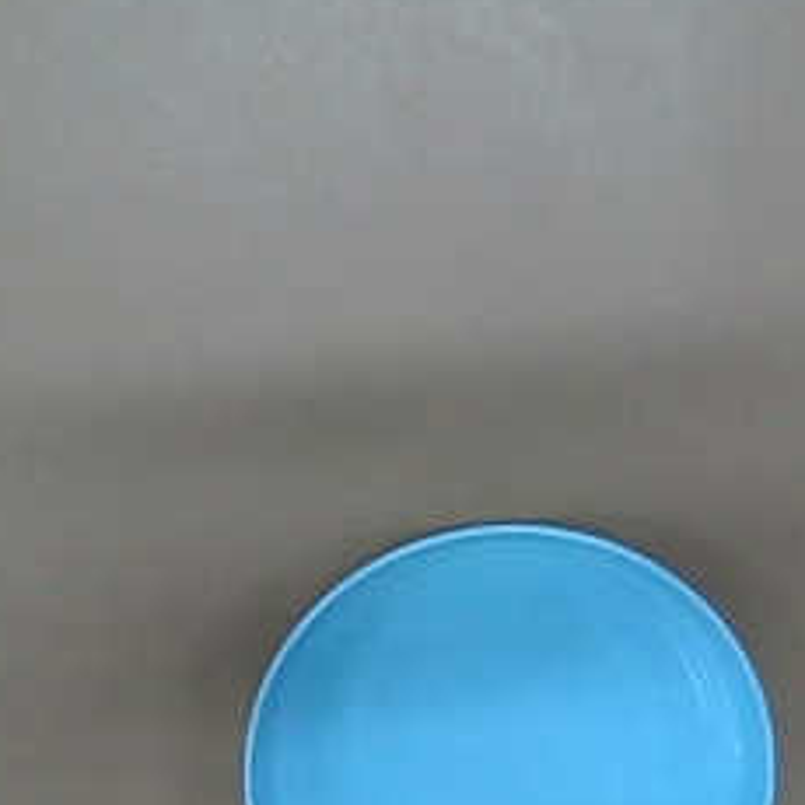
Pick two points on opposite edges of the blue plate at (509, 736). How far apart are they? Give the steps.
Physical size ≈ 19.7 cm
Edges: (246, 770), (771, 770)
Size in the image = 771 - 246 = 525 px
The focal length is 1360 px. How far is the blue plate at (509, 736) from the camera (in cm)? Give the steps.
Distance = focal length · physical size / size in the image = 1360 · 19.7 / 525 = 51.0 cm
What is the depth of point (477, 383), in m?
0.496
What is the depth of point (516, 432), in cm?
50.0
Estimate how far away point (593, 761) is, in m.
0.523
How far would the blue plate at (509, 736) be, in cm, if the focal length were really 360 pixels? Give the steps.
Distance = focal length · physical size / size in the image = 360 · 19.7 / 525 = 13.5 cm
